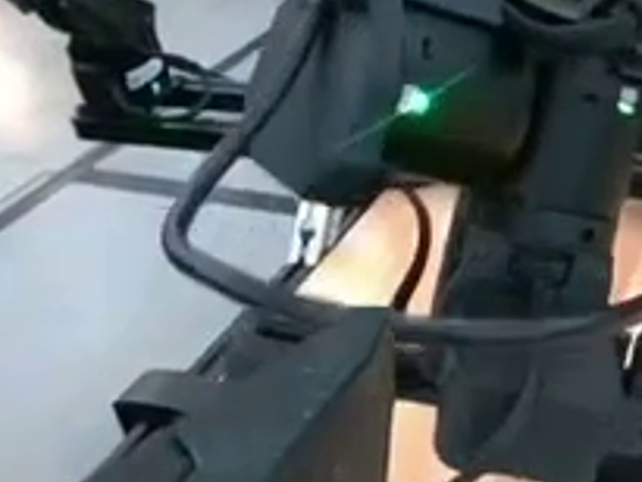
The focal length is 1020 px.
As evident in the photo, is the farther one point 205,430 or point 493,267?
point 493,267

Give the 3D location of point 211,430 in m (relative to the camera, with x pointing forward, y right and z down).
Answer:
(0.078, -0.008, 0.014)

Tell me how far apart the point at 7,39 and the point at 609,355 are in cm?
356.6

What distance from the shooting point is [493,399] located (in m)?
0.302

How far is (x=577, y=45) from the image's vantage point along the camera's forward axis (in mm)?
289

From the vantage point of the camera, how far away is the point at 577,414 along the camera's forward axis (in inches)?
11.57

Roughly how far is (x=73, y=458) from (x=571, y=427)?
5.134 feet

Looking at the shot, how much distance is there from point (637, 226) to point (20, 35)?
10.945 ft

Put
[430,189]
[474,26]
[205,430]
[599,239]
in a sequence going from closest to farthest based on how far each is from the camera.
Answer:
1. [205,430]
2. [474,26]
3. [599,239]
4. [430,189]

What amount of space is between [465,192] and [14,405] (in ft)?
5.646

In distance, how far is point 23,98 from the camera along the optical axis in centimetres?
314.9

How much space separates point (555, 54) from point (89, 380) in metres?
1.731

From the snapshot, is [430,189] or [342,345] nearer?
[342,345]

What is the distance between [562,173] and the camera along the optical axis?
30.6 centimetres

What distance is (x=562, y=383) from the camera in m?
0.293

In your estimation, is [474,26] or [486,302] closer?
[474,26]

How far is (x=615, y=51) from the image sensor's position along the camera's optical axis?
0.966 feet

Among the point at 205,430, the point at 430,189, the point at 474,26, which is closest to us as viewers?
the point at 205,430

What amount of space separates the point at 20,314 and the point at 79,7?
1529 mm

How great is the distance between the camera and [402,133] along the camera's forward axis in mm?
272

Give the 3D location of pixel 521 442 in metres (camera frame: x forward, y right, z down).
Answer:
(0.302, 0.061, 0.061)

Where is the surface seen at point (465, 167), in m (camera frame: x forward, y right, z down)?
(0.293, 0.043, -0.021)

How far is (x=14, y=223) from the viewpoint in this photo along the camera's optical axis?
2502 mm
